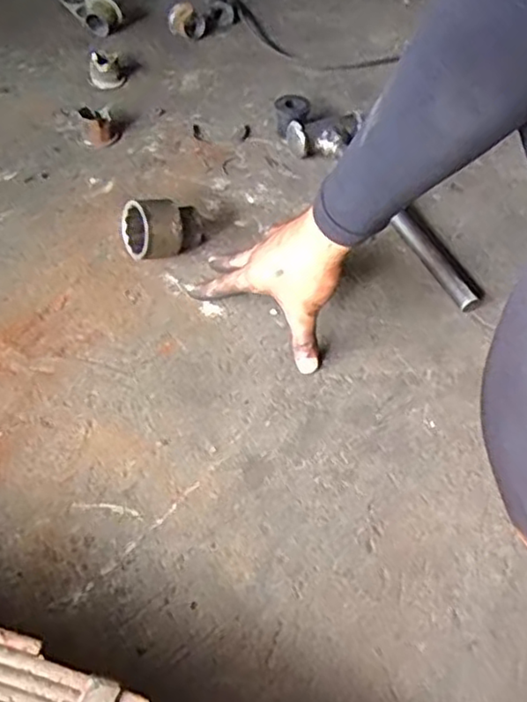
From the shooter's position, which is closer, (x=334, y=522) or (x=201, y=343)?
(x=334, y=522)

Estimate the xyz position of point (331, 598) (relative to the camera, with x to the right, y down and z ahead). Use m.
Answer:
(0.052, 0.190, 0.516)

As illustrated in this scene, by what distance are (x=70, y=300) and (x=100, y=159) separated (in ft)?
0.84

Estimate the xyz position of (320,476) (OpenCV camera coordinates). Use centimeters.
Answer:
(4.9, 10.9, 58.3)

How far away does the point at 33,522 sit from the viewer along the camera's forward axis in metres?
0.54

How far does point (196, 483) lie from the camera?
22.45 inches

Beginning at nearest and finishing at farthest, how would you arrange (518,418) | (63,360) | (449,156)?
1. (518,418)
2. (449,156)
3. (63,360)

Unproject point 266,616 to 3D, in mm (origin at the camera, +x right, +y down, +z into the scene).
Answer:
(2, 200, 504)

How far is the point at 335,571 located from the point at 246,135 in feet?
2.04

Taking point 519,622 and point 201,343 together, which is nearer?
point 519,622

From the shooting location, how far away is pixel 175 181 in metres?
0.84

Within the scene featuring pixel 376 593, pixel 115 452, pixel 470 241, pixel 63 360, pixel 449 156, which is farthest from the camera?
pixel 470 241

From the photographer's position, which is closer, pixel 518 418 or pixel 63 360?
pixel 518 418

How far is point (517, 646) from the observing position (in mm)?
503

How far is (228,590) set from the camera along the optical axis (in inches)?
20.25

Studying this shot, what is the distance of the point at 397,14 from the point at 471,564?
3.413 ft

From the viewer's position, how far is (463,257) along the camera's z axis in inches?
30.99

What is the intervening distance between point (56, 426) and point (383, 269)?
40.1 cm

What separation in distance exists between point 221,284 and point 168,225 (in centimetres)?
9.3

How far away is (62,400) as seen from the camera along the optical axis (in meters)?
0.62

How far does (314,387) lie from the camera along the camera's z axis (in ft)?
2.11

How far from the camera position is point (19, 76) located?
98.6 cm

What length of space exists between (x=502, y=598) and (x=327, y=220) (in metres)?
0.33
